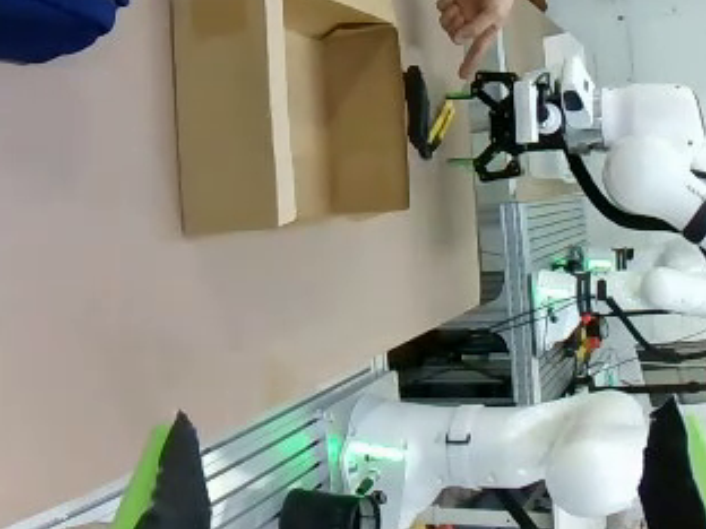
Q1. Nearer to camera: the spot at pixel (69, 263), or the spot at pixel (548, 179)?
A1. Of the two, the spot at pixel (69, 263) and the spot at pixel (548, 179), the one nearest the camera is the spot at pixel (69, 263).

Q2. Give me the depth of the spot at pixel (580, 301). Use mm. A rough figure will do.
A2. The z-distance from the camera to the spot at pixel (580, 301) is 2105 mm.

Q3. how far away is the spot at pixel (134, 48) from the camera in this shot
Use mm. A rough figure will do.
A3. The spot at pixel (134, 48) is at a depth of 555 mm.

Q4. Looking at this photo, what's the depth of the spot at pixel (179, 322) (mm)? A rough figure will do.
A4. The distance between the lens and the spot at pixel (179, 322) is 599 mm.

